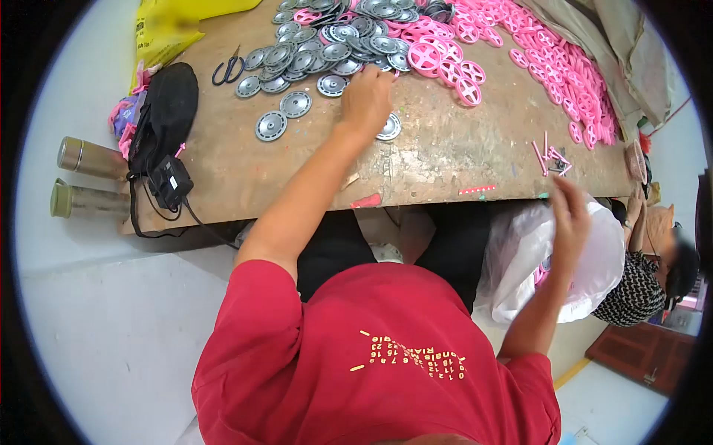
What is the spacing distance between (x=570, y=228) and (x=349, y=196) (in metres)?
0.326

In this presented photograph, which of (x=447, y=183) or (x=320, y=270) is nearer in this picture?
(x=447, y=183)

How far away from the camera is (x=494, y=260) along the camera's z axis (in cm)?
48.1

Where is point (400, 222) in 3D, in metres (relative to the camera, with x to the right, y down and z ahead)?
(0.166, -0.012, 1.090)

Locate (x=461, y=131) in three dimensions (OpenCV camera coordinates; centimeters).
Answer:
(17.9, -17.7, 37.7)

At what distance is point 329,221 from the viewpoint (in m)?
0.522

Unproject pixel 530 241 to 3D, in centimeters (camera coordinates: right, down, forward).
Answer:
(28.0, 2.8, 31.5)

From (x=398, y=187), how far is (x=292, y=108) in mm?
232

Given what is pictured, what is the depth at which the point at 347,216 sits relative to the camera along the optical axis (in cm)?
53.8

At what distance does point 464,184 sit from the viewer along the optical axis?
0.375 m

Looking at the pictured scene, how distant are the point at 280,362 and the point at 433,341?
0.601 ft

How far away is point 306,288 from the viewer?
46.4 cm

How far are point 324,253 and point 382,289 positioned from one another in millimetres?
200

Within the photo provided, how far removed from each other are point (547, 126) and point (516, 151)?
0.176 metres

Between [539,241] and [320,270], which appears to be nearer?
[539,241]

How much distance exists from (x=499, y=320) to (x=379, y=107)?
40.8cm

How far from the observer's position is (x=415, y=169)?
1.203 ft

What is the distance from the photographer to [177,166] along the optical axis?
0.308 metres

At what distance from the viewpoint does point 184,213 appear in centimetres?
32.9

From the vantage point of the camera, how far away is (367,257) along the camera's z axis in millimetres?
533
